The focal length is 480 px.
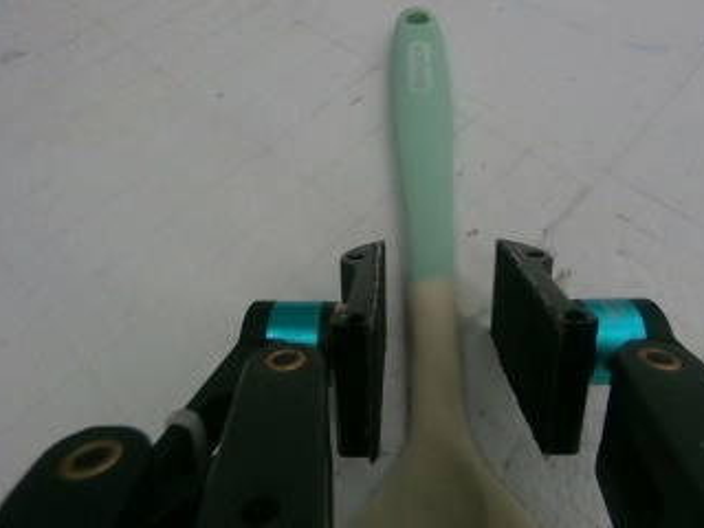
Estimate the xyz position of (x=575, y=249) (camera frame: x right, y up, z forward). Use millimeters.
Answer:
(57, 4, 118)

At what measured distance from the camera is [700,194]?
0.122 meters

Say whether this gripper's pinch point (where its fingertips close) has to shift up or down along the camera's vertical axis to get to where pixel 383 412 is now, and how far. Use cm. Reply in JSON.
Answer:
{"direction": "down", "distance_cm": 2.5}

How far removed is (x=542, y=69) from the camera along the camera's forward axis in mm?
153

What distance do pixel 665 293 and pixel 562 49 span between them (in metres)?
0.094

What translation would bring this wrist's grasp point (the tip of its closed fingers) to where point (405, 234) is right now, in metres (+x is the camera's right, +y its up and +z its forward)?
(-0.004, 0.014, 0.014)

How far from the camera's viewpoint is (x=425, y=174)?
132 millimetres

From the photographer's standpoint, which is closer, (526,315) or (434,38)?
(526,315)

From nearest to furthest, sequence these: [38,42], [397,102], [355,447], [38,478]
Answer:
[38,478] → [355,447] → [397,102] → [38,42]

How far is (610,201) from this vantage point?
12.4 cm

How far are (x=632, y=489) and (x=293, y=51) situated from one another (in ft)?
0.531

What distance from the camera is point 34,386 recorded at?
0.116 m

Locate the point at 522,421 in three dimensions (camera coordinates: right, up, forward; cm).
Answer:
(3.6, -3.3, 9.9)

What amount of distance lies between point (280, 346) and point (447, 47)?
5.24 inches

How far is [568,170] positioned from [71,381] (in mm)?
138

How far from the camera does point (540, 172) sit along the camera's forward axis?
0.131m

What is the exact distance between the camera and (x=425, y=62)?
15.3 centimetres

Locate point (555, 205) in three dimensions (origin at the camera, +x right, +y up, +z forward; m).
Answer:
(0.055, 0.016, 0.125)

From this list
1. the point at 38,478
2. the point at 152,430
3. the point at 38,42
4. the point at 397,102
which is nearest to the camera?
the point at 38,478

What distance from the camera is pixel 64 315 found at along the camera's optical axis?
125mm

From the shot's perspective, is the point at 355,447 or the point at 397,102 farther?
the point at 397,102

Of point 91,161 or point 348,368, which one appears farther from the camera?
point 91,161

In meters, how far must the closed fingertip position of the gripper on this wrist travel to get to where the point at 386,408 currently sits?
0.028

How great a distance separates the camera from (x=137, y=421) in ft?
0.358

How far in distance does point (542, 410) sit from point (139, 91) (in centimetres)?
16.0

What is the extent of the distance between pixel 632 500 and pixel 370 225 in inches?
3.39

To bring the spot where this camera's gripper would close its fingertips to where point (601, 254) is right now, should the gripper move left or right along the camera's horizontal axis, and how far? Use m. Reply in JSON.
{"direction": "right", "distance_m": 0.045}
